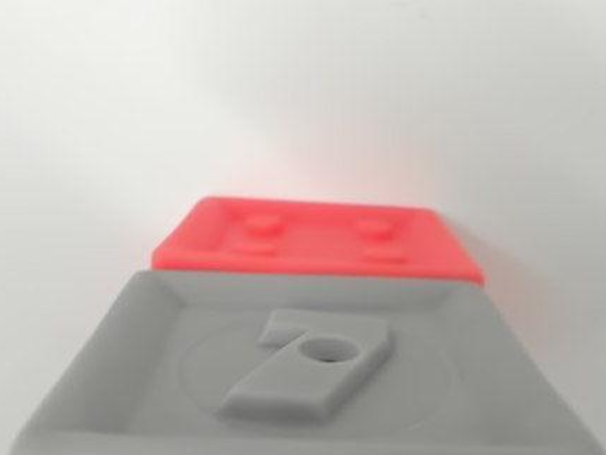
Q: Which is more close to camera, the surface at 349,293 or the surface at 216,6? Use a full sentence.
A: Weighing the surface at 349,293 against the surface at 216,6 for camera distance, the nearer is the surface at 349,293.
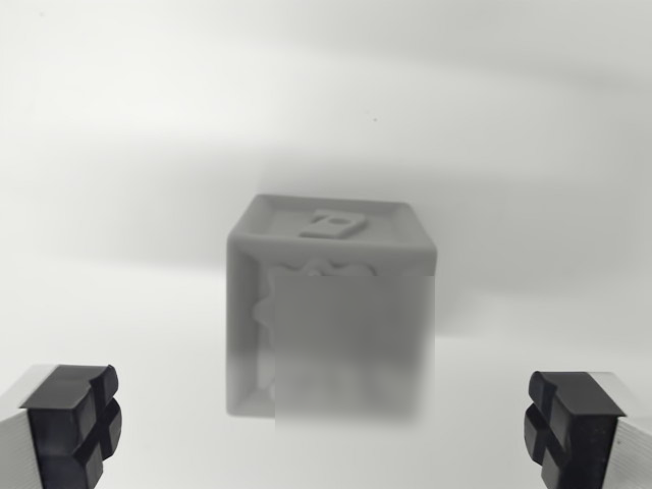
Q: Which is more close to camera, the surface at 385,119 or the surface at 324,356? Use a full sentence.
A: Weighing the surface at 385,119 against the surface at 324,356 for camera distance, the nearer is the surface at 324,356.
